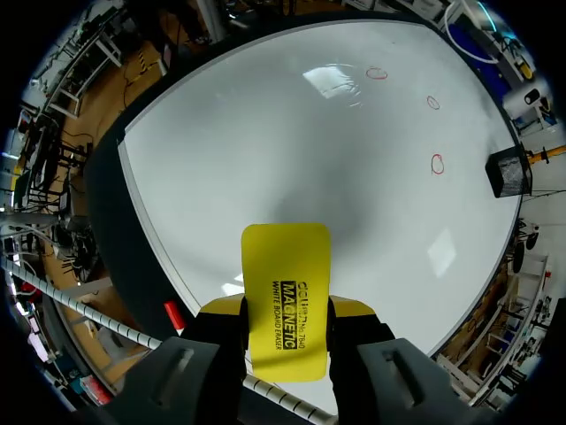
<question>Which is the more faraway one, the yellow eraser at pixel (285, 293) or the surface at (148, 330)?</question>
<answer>My answer is the surface at (148, 330).</answer>
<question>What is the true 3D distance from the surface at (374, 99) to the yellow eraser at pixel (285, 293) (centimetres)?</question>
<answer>Close to 24.4 cm.</answer>
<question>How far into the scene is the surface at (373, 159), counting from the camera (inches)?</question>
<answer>Roughly 7.3 in.</answer>
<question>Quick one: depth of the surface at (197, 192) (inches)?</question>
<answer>Close to 7.2 in.</answer>
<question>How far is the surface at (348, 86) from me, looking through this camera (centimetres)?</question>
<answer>Roughly 18.9 cm.</answer>
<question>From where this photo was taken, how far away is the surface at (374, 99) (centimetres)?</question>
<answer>I'd estimate 18.9 cm.</answer>
